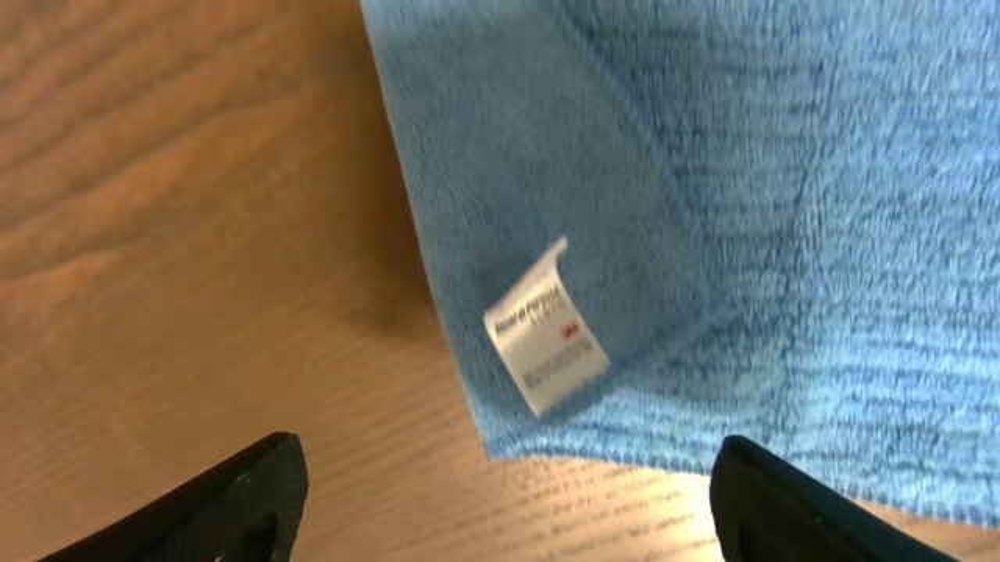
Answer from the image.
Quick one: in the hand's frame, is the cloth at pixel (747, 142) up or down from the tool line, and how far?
Up: 50 mm.
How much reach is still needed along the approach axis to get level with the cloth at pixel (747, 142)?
45 mm.
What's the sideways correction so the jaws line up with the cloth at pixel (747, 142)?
Right: 56 mm.
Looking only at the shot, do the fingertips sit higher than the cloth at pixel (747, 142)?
No.
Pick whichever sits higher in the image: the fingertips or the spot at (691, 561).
The fingertips.
